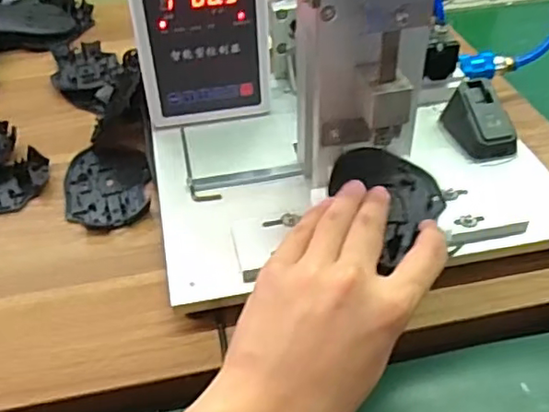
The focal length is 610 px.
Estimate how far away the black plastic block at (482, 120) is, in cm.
50.1
